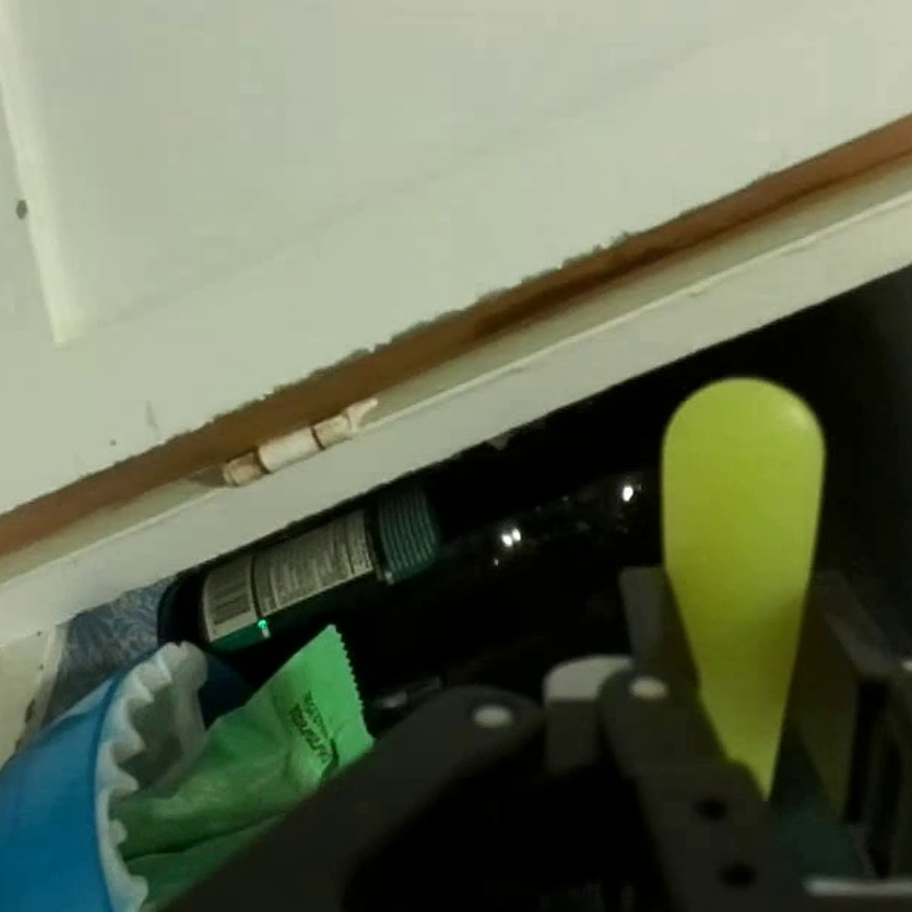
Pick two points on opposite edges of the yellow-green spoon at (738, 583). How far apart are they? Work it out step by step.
Physical size ≈ 2.0 cm
Opposite edges: (668, 576), (805, 591)
Apparent size = sqrt((805 - 668)^2 + (591 - 576)^2) = 138 px
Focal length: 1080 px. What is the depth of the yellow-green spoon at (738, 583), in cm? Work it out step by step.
Distance = focal length * physical size / apparent size = 1080 * 2.0 / 138 = 15.7 cm
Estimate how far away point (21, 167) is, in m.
0.326
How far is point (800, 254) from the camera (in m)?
0.287
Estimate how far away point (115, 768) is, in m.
0.253
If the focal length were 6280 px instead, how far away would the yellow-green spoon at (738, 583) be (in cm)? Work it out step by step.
Distance = focal length * physical size / apparent size = 6280 * 2.0 / 138 = 91.0 cm
